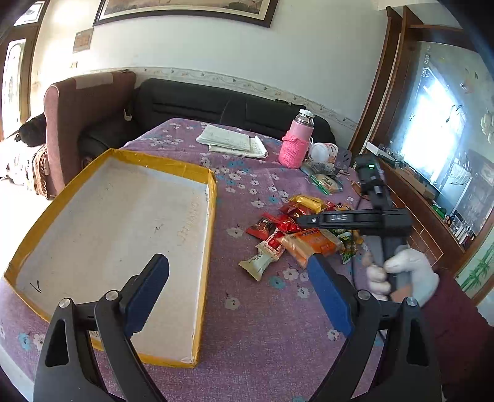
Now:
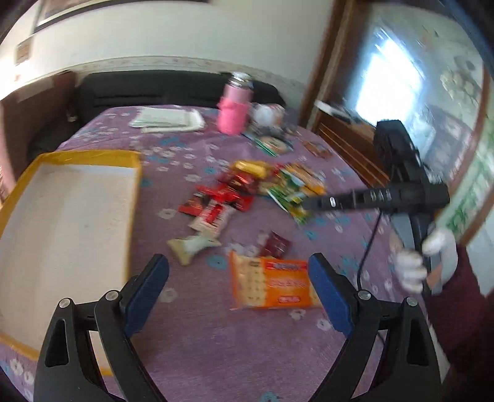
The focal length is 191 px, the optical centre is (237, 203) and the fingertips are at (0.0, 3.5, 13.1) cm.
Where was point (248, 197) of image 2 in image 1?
[304, 229]
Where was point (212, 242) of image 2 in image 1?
[273, 264]
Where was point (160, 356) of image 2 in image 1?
[217, 355]
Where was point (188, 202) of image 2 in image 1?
[255, 225]
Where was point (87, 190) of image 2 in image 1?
[156, 195]
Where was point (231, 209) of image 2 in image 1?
[289, 237]
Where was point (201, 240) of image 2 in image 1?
[264, 261]
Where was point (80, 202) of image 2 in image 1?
[149, 204]
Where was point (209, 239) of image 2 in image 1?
[271, 261]
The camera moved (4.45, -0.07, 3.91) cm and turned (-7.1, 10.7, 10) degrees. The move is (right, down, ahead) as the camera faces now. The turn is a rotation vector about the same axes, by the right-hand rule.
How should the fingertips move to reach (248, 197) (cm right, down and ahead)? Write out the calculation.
Match in image 1: (304, 229)
Lens distortion: too large to triangulate
Estimated depth ≈ 31.1 cm
Right of the camera = (x - centre x) × depth / focal length = (248 - 237) × 31.1 / 191 = 1.8 cm
Down from the camera = (y - centre y) × depth / focal length = (197 - 203) × 31.1 / 191 = -1.0 cm
Offset = (right, down, depth) - fingertips = (1.8, -1.0, 31.1) - (0.0, 3.5, 13.1) = (1.8, -4.5, 18.0) cm
Between the fingers? no
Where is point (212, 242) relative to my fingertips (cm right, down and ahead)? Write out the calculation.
Match in image 1: (273, 264)
Lens distortion: too large to triangulate
Estimated depth ≈ 22.9 cm
Right of the camera ≈ -3.1 cm
Down from the camera ≈ 4.8 cm
Offset = (right, down, depth) - fingertips = (-3.1, 4.8, 22.9) - (0.0, 3.5, 13.1) = (-3.1, 1.3, 9.8) cm
Between the fingers? no
